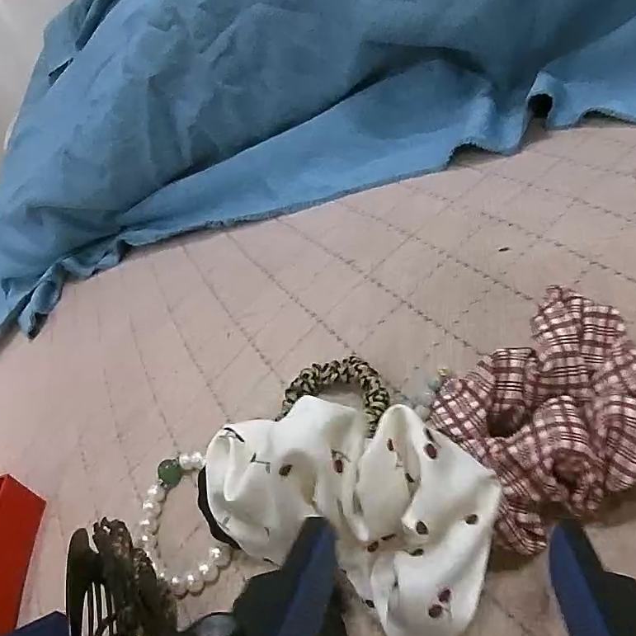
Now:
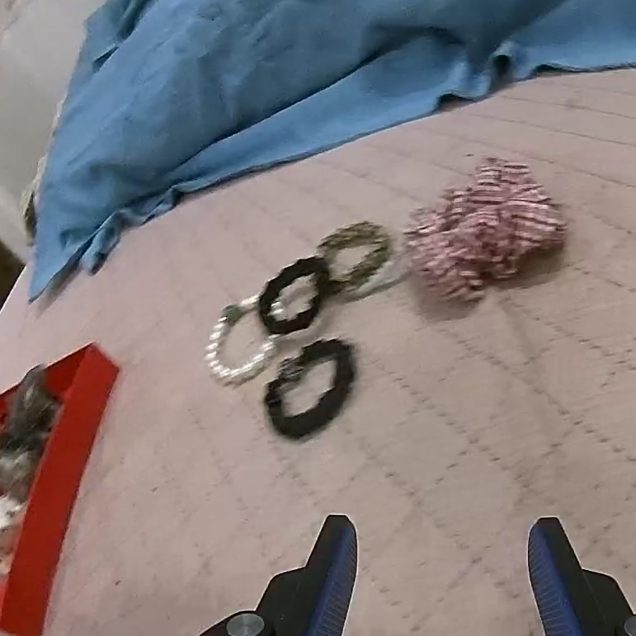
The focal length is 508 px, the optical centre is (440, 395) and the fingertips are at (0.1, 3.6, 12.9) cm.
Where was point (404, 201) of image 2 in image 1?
[407, 319]
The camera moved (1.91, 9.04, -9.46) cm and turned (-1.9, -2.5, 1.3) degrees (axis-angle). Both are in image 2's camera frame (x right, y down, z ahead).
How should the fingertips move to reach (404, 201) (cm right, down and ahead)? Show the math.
Match in image 1: (407, 319)
Lens distortion: too large to triangulate
Depth by eye ≈ 32.8 cm
Right of the camera ≈ -2.5 cm
Down from the camera ≈ -13.3 cm
From the fingertips = (right, down, depth) - fingertips = (-2.5, -13.3, 32.8) - (0.1, 3.6, 12.9) = (-2.6, -16.9, 19.9) cm
Is that point where the fingertips would close? no
